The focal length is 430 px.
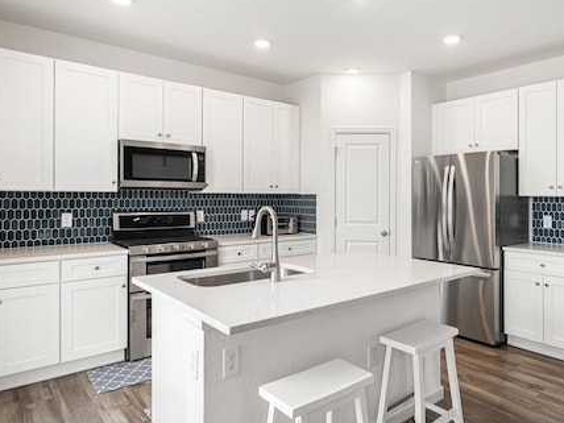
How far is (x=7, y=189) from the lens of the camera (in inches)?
131

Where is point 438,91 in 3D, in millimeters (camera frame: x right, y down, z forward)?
(1808, -1386, 4681)

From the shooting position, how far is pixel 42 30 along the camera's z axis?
143 inches

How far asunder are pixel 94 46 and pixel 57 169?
1.18 metres

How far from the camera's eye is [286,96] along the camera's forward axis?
5.16 metres

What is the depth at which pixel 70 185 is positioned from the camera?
358 cm

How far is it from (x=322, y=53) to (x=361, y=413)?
10.2 feet

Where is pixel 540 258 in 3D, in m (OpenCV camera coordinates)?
(2.25, 0.41, 3.48)

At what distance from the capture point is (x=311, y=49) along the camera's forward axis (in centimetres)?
380

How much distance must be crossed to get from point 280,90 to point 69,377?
3568 millimetres

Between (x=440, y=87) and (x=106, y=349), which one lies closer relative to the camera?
(x=106, y=349)

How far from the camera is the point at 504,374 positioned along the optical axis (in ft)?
10.3

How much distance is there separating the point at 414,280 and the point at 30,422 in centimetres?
240

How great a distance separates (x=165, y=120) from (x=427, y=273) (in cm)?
274

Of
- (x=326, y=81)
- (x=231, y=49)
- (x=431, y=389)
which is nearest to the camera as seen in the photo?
(x=431, y=389)

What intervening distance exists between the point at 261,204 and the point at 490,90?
2.88m

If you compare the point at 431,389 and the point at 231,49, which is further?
the point at 231,49

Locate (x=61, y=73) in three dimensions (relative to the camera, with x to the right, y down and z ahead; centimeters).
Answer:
(-170, -108, 348)

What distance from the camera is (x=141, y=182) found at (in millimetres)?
3841

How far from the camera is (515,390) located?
2.88m

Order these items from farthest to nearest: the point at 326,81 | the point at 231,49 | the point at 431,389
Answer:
the point at 326,81 → the point at 231,49 → the point at 431,389

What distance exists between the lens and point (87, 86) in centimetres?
361
